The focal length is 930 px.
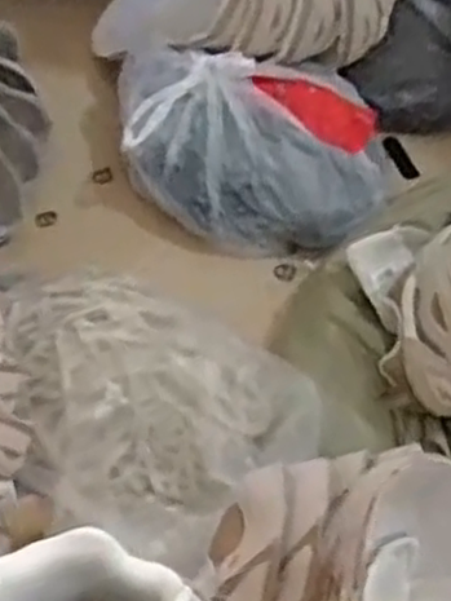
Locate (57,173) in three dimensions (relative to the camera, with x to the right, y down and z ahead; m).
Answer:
(-0.185, -0.136, 1.035)

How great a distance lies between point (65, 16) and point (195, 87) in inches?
10.90

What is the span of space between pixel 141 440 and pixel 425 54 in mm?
532

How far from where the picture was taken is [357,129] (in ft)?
3.15

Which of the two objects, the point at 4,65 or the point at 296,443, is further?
the point at 4,65

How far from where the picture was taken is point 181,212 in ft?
3.06

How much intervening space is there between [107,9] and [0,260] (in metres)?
0.34

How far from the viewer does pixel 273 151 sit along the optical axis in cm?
94.1

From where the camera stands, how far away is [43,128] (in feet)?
3.21

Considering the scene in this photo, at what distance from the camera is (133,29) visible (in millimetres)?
1073

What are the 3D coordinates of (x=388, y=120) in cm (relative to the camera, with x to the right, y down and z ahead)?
(17.2, -18.7, 106.0)

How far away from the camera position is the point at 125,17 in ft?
3.53

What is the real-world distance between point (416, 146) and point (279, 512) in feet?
1.83

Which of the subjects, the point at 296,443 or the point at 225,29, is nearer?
the point at 296,443

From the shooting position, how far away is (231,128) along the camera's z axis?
0.94m

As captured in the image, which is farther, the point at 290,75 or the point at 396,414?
the point at 290,75

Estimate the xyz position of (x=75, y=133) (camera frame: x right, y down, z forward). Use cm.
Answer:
(-16.6, -18.0, 104.7)

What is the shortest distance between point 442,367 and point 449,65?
1.444ft

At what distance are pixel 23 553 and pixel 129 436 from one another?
0.41m

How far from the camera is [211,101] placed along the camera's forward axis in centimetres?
94.7

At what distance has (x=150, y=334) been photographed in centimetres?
80.0
